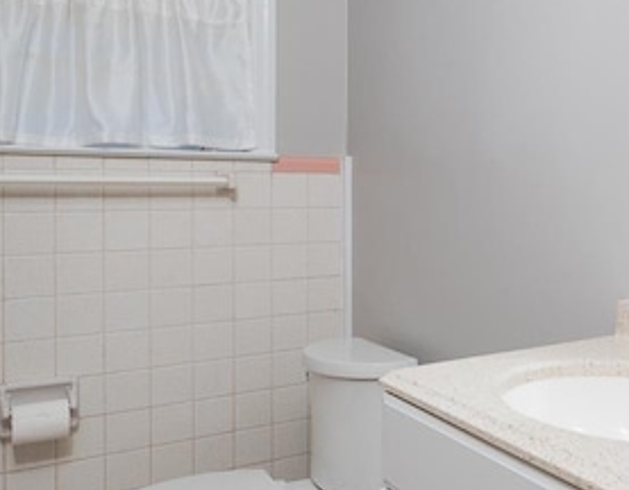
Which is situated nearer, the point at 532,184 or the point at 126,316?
the point at 532,184

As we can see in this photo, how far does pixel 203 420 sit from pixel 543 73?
1387mm

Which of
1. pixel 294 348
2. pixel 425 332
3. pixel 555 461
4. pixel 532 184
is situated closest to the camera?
pixel 555 461

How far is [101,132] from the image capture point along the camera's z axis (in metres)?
1.97

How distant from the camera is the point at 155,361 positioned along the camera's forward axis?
81.0 inches

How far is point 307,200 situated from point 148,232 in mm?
484

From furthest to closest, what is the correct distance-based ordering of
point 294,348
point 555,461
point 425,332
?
point 294,348 > point 425,332 > point 555,461

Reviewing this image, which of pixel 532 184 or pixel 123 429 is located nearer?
pixel 532 184

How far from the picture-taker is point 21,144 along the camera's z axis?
1.90 meters

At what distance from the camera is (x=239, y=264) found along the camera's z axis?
2.13m

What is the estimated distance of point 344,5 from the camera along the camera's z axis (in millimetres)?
2224

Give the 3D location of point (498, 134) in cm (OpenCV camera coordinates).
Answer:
(42, -25, 152)

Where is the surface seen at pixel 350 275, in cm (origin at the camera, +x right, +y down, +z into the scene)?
(13, 10, 226)

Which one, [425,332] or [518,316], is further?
[425,332]

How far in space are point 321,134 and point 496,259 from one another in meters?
0.86

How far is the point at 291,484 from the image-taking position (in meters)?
1.94

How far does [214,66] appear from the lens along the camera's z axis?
206 centimetres

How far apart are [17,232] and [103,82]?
453 millimetres

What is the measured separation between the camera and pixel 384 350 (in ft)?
6.27

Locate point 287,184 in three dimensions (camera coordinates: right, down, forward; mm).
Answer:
(-74, -192, 2176)

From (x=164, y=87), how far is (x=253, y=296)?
0.66 m

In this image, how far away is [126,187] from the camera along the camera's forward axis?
199cm

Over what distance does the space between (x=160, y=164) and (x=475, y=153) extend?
913 mm
